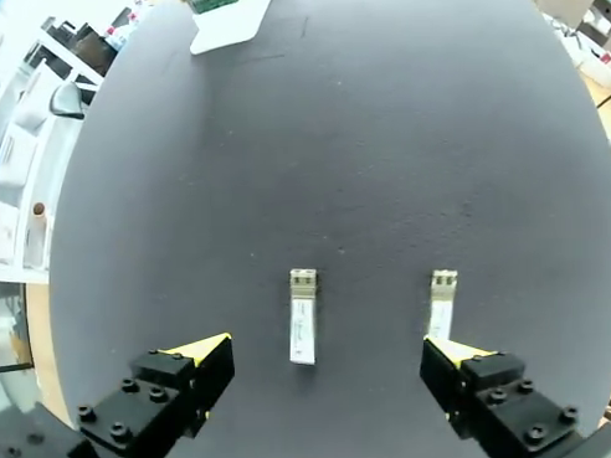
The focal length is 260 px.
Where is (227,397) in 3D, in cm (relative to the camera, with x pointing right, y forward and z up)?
(-5.6, 14.6, -11.3)

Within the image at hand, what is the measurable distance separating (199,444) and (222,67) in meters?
0.33

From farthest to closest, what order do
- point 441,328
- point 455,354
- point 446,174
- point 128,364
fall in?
point 128,364
point 446,174
point 441,328
point 455,354

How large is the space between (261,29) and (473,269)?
0.951 feet

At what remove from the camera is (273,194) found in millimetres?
168

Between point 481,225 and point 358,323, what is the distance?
0.10 m

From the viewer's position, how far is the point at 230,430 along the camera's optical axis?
14.0 centimetres

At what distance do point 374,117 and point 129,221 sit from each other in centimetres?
21.6

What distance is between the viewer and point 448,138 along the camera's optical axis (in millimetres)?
151

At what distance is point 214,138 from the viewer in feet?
0.62

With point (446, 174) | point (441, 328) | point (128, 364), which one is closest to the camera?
point (441, 328)

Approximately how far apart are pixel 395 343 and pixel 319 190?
4.06 inches

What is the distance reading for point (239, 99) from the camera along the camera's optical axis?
193mm

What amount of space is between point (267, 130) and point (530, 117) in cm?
21.5

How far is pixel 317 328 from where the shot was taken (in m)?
0.14

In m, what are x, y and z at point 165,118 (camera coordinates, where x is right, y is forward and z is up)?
(-0.136, 0.210, 0.107)

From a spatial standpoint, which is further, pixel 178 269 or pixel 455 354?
pixel 178 269

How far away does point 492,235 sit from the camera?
133 millimetres

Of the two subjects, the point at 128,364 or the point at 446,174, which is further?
the point at 128,364

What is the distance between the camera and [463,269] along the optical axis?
0.13m

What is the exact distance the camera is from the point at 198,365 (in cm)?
7.9

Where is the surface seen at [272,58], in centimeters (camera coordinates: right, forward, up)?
(-3.2, 19.8, 15.3)

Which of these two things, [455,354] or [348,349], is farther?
[348,349]
